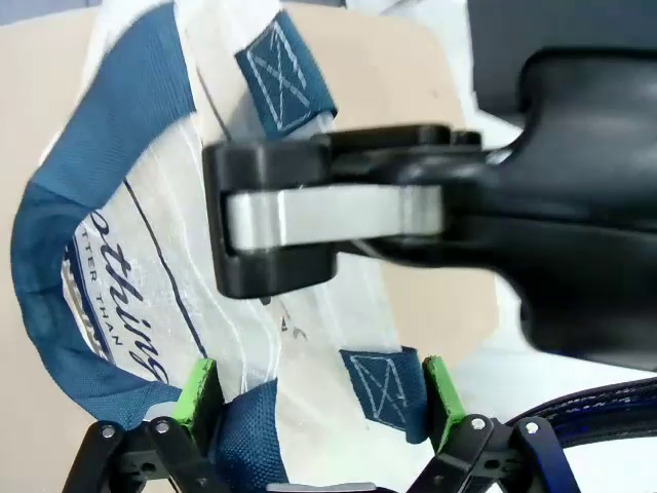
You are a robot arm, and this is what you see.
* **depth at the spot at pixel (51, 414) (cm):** 25
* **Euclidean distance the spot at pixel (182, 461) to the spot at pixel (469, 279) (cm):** 65
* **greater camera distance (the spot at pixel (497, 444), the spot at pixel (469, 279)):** spot at pixel (469, 279)
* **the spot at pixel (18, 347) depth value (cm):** 24
